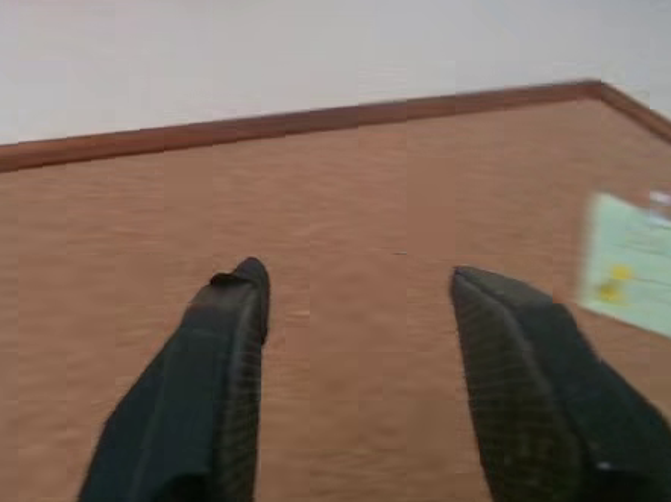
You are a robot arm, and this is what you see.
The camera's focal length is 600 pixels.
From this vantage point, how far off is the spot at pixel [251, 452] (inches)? Roughly 2.9in from the viewpoint.
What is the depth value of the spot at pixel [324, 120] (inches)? Its depth is about 11.5in.
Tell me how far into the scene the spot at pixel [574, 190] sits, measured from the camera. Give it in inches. Close to 10.8in.
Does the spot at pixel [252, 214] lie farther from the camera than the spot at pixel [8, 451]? Yes.
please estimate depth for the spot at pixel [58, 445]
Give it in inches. The depth is 5.8in.
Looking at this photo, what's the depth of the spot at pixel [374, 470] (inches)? Estimated at 6.1in.
